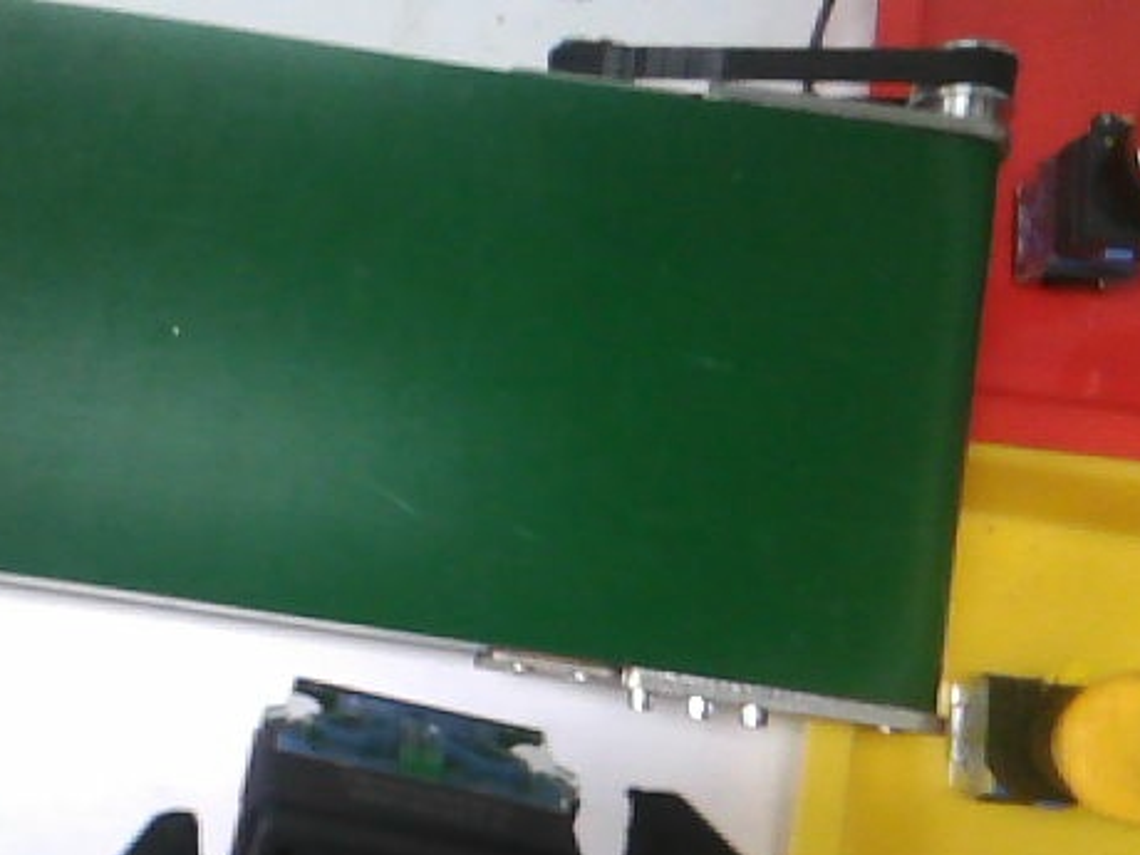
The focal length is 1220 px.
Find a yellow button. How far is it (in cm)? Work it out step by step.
Pixel: (1133, 732)
Edge pixels: (1128, 675), (1128, 821)
Size in the image = 821 - 675 = 146 px
Real size: about 3.4 cm
Distance = focal length * real size / size in the image = 1220 * 3.4 / 146 = 28.4 cm
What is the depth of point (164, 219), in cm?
30.8
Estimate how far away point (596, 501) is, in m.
0.302
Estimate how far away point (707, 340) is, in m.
0.306
